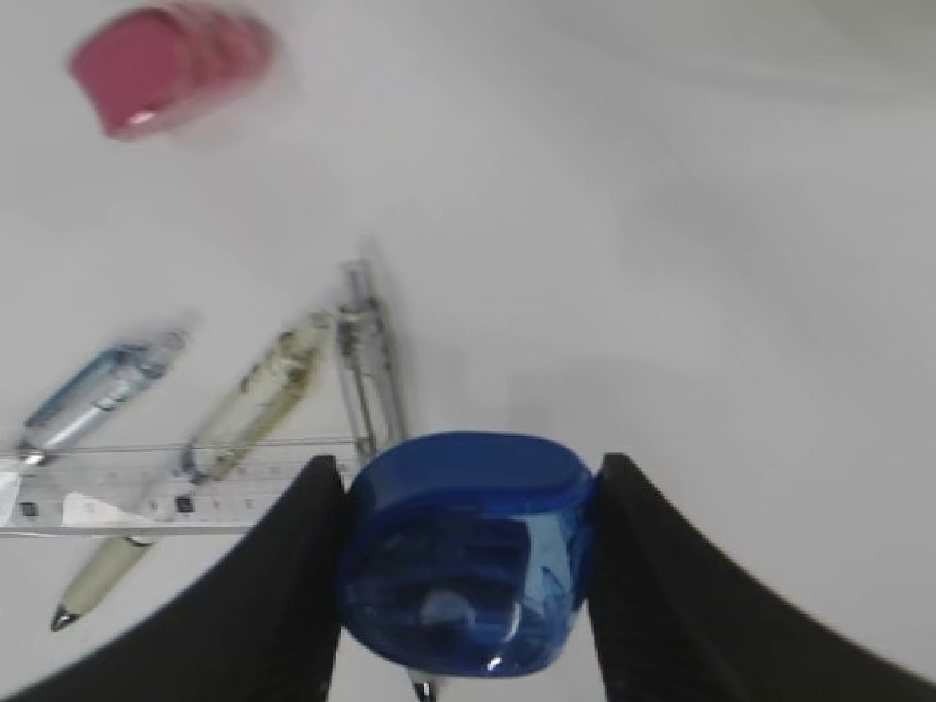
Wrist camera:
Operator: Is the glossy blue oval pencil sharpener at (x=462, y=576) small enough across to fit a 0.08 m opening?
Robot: Yep.
